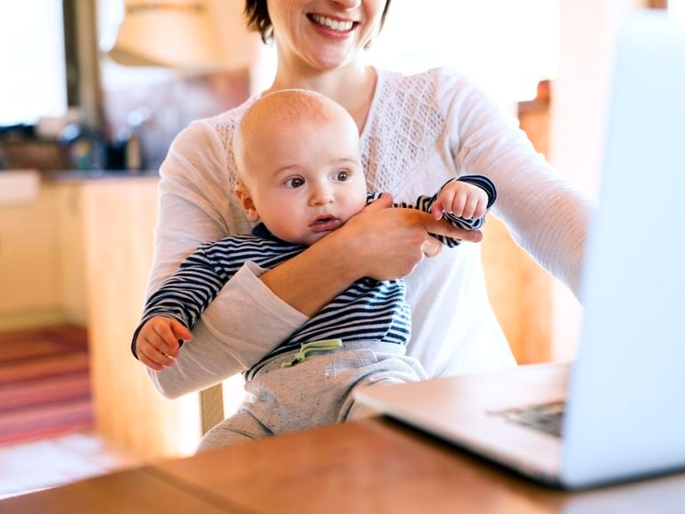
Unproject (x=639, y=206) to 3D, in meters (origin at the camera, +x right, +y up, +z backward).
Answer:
(0.17, 0.03, -0.54)

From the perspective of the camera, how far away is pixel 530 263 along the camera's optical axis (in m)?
3.59

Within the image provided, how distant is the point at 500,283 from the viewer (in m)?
3.62

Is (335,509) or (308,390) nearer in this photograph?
(335,509)

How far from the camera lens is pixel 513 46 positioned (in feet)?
12.3

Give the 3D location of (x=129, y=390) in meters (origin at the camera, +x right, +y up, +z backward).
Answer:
(-0.82, -0.51, -3.71)

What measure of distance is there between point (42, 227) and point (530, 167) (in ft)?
17.3

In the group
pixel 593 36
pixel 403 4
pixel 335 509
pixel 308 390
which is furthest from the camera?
pixel 403 4

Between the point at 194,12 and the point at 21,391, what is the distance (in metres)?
1.95

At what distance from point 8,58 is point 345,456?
6618 mm

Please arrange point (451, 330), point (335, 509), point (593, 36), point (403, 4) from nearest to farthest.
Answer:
point (335, 509) < point (451, 330) < point (593, 36) < point (403, 4)

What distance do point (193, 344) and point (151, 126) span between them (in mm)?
4872

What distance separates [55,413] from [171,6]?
1880 mm

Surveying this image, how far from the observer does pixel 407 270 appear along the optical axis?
1.24 m

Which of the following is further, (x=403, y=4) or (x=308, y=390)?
(x=403, y=4)

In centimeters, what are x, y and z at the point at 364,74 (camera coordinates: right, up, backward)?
(4, 31, -162)

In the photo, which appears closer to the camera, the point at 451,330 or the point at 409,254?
the point at 409,254

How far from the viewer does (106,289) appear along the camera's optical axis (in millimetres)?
3735

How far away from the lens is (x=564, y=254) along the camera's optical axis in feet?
4.23

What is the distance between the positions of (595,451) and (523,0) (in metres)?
3.34

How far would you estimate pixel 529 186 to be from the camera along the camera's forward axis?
139 centimetres

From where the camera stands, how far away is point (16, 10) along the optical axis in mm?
6689

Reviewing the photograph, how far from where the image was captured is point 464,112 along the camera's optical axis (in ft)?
5.02
